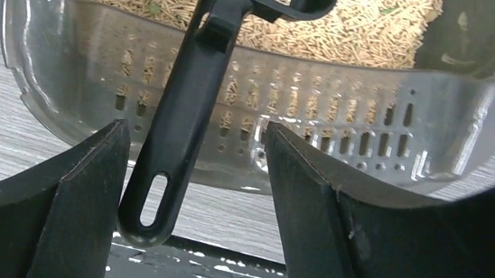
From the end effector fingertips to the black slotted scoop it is two centimetres.
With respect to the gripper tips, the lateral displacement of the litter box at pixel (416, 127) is eleven centimetres to the right.
